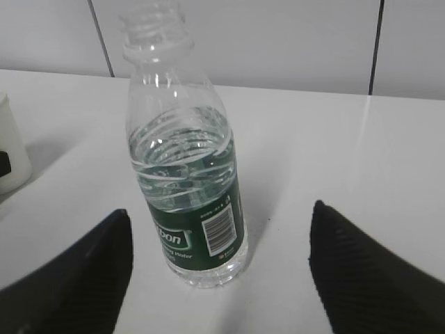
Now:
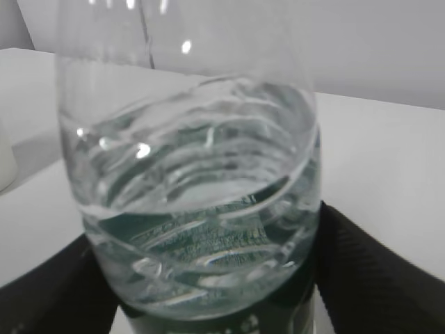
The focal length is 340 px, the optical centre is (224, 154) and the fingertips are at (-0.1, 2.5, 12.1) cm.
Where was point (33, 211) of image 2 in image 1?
[64, 188]
